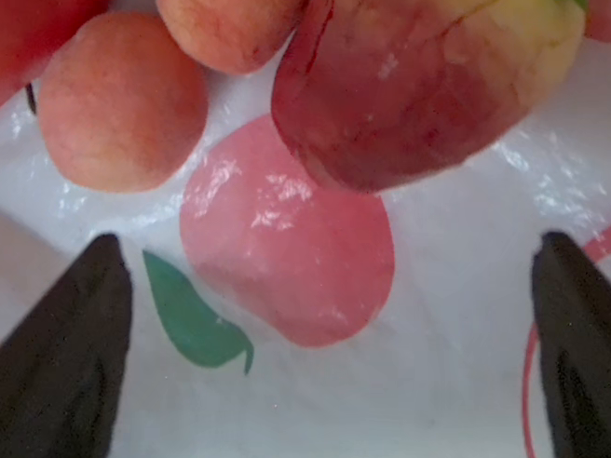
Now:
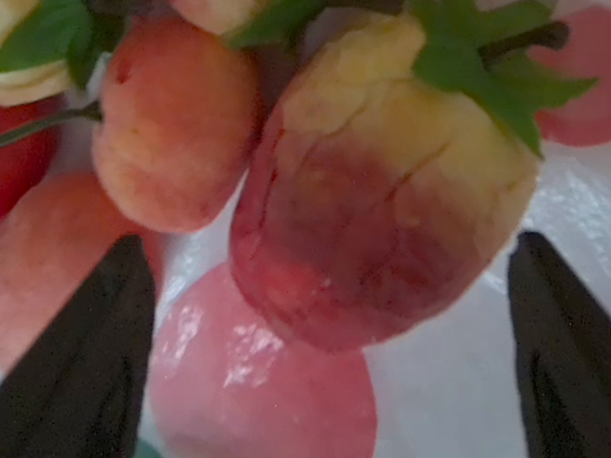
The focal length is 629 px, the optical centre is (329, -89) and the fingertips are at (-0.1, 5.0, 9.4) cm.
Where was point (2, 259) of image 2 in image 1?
[67, 67]
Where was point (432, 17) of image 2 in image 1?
out of view
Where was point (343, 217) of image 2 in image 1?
[393, 52]
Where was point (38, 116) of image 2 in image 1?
out of view
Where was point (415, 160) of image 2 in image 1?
[469, 6]
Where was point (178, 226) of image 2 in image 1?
[230, 65]
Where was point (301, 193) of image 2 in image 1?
[355, 29]
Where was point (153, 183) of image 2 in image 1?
[212, 18]
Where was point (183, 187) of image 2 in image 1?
[239, 25]
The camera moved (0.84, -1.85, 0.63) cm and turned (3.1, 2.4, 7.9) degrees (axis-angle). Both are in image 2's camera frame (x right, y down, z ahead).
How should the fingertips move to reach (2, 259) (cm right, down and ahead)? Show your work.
Match in image 1: (67, 67)
Lens distortion: small, but non-square pixels can throw off triangulation
Depth ≈ 13.5 cm
Right of the camera ≈ -7.1 cm
Down from the camera ≈ 7.0 cm
Offset = (right, down, depth) - fingertips = (-7.1, 7.0, 13.5) - (-0.1, 5.0, 9.4) = (-7.0, 2.0, 4.1) cm
Between the fingers? no
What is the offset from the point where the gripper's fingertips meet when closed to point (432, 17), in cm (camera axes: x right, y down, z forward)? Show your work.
Match in image 1: out of view, so can't triangulate
Depth ≈ 12.3 cm
Right of the camera ≈ 2.0 cm
Down from the camera ≈ 1.9 cm
Offset = (right, down, depth) - fingertips = (2.0, 1.9, 12.3) - (-0.1, 5.0, 9.4) = (2.1, -3.1, 2.9) cm
Between the fingers? no
